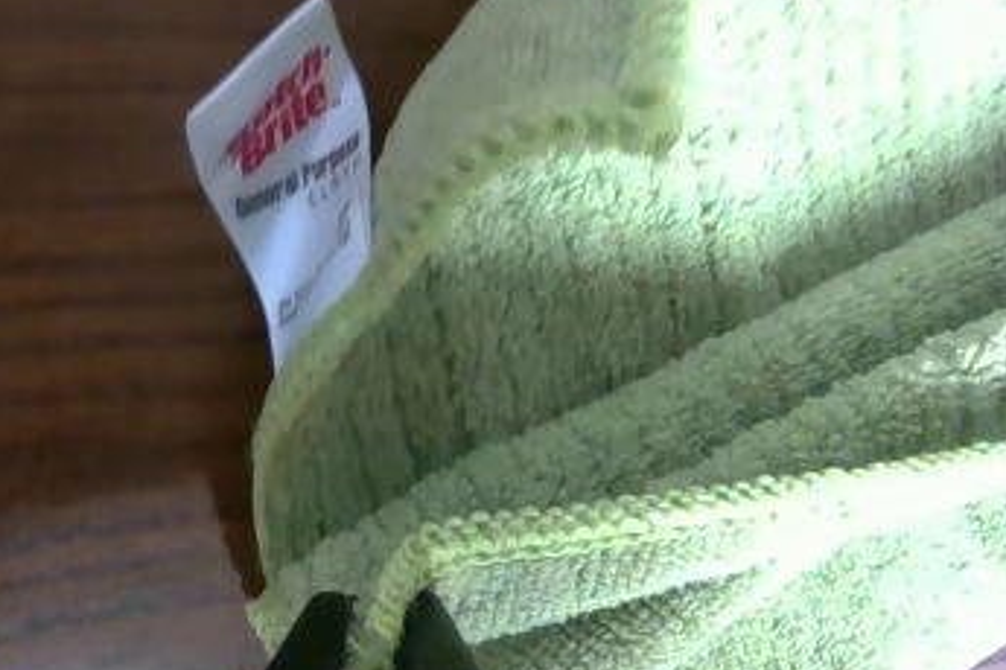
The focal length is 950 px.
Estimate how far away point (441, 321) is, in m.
0.118
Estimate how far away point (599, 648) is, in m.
0.136
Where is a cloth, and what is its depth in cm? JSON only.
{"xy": [803, 345], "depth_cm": 14.4}
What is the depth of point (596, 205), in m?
0.128
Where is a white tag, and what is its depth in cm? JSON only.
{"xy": [278, 126], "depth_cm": 11.1}
